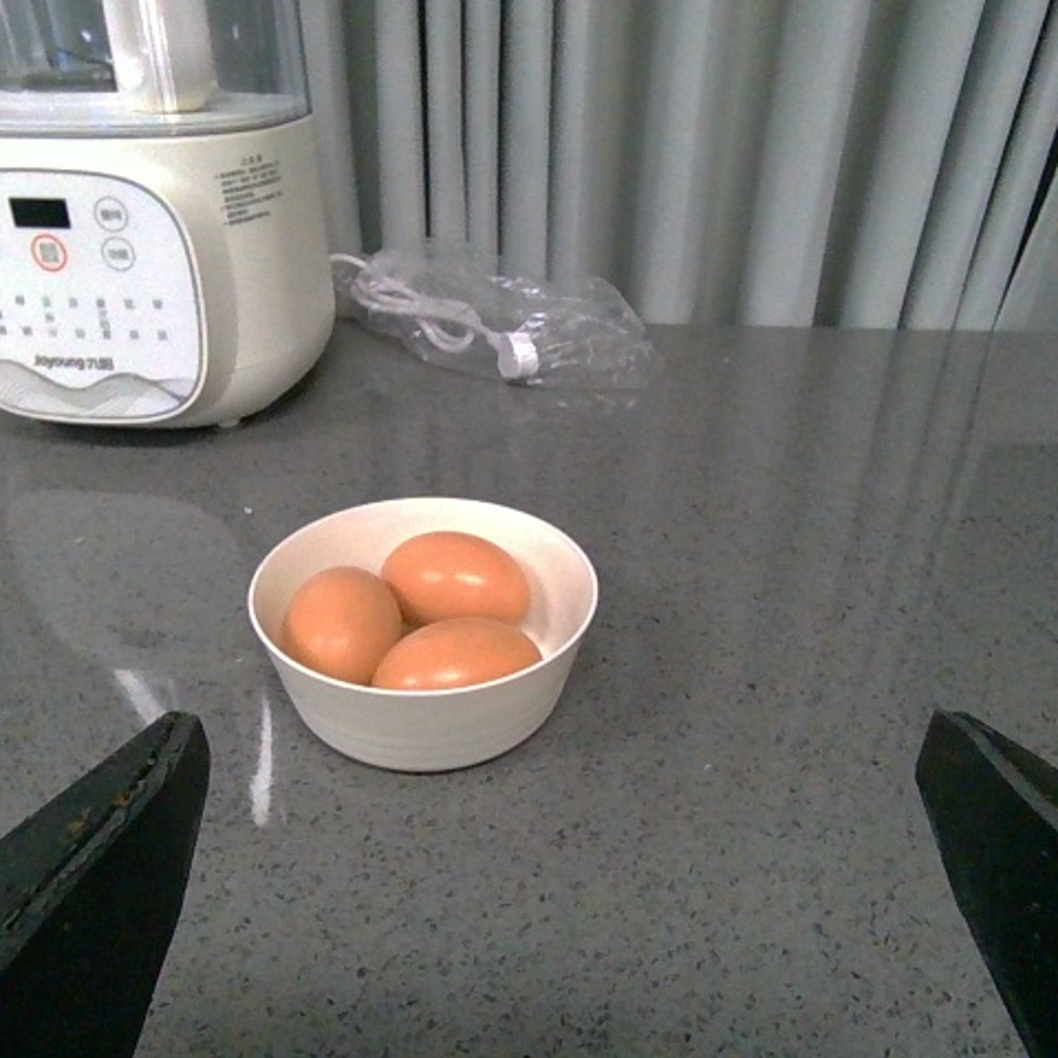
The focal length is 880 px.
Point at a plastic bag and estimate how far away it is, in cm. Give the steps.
Location: (470, 318)
Opposite edges: (480, 376), (504, 271)
Apparent size = √((504 - 480)² + (376 - 271)²) = 108 px
True size ≈ 7.3 cm
Depth = focal length × true size / apparent size = 880 × 7.3 / 108 = 59.5 cm
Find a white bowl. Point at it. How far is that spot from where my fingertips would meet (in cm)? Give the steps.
Where the fingertips would meet: pixel (544, 737), depth ≈ 10.0 cm
White bowl: pixel (389, 728), depth ≈ 26.5 cm
Forward = object depth - fingertip depth = 26.5 - 10.0 = 16.5 cm
Right of the fingertips ≈ -3.4 cm
Down from the fingertips ≈ 3.4 cm
Straight-line distance = √(forward² + right² + down²) = √(16.5² + (-3.4)² + 3.4²) = 17.2 cm
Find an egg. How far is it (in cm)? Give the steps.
Location: (461, 651)
Opposite edges: (386, 653), (538, 653)
Apparent size = 538 - 386 = 152 px
True size ≈ 4.9 cm
Depth = focal length × true size / apparent size = 880 × 4.9 / 152 = 28.4 cm
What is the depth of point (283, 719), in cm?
31.1
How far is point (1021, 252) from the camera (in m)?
0.69
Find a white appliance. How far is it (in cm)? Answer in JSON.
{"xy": [124, 232], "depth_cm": 43.0}
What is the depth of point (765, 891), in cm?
24.9
